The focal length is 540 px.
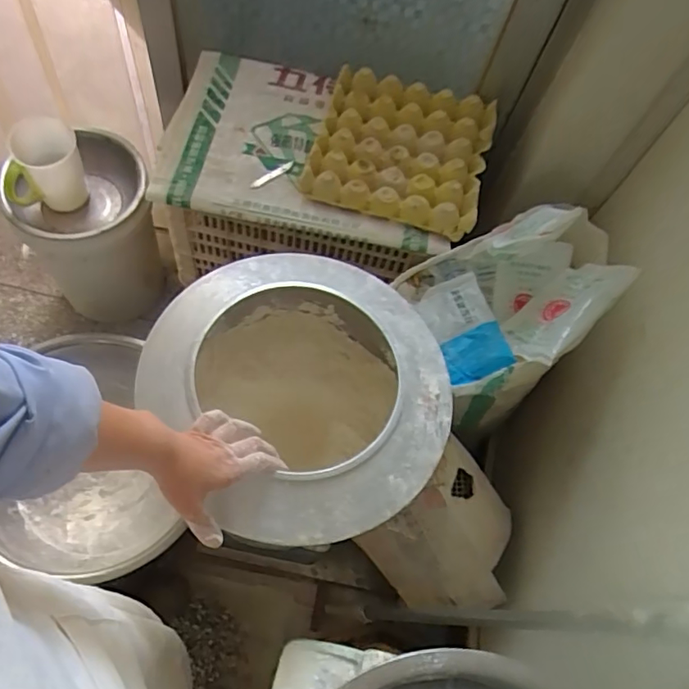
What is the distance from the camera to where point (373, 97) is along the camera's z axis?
108.3cm

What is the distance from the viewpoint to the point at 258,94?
1.075m

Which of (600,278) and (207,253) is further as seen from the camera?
(207,253)

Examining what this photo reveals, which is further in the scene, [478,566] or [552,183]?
[552,183]

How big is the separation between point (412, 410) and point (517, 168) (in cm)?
69.5

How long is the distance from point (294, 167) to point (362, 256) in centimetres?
19.3

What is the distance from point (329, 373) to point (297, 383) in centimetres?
5.1

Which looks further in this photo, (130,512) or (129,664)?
(130,512)

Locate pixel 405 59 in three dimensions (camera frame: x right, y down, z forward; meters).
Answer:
(0.107, -0.532, 1.107)

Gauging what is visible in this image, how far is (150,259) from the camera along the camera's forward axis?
1.423 metres

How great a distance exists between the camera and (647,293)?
2.786ft

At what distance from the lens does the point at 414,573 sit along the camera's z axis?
949 mm

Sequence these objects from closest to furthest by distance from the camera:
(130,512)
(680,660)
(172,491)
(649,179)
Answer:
(172,491), (680,660), (649,179), (130,512)

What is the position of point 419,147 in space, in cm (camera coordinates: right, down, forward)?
(12.9, -34.8, 104.1)

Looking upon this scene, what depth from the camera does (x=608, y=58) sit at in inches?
36.93

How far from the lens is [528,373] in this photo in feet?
2.736

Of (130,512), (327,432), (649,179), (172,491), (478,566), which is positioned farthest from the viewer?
(130,512)

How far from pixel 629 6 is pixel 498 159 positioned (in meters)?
0.347

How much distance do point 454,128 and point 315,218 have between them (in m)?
0.327

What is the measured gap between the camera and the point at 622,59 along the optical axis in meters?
0.925

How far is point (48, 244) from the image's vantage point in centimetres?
108.5

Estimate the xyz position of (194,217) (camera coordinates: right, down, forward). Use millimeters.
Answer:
(-279, -228, 1000)

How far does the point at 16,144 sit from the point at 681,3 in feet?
3.933
